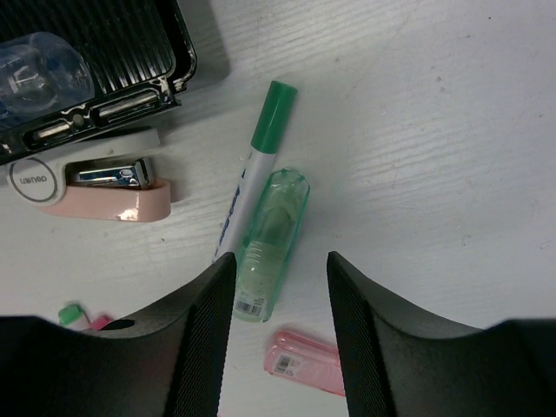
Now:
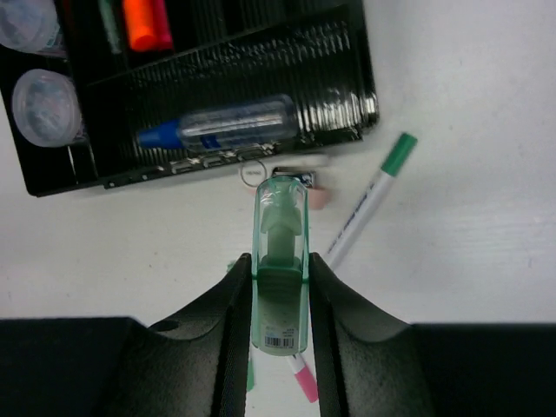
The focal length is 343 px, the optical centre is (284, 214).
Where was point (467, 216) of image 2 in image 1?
[379, 191]
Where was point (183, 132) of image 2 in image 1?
out of view
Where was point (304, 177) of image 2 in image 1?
[124, 173]
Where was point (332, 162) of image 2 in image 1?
[168, 138]
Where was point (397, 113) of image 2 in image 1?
[251, 45]
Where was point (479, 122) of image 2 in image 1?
[378, 45]
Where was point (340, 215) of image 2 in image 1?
[201, 216]
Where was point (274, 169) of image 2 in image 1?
[68, 168]
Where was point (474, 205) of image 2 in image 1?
[386, 174]
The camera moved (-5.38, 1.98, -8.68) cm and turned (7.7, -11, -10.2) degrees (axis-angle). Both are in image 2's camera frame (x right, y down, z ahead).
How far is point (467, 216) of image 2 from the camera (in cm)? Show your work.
Same point in image 1: (379, 191)
Lens distortion: small
Corrected for the turn = (379, 191) rotated by (-7.7, 11, 10.2) degrees = (454, 262)
Shift in y = 262 - 216 = 46 px
Pixels from centre = 262 - 214 = 48 px
Depth = (focal length · move down - pixels from centre · move ahead) / shift = (343 · 1.98 - 48 · (-8.68)) / 46 = (679.14 - (-416.64)) / 46 = 1095.78 / 46 = 23.8 cm
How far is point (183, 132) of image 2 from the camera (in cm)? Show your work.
Same point in image 1: out of view, so can't triangulate
Estimated depth ≈ 26.0 cm
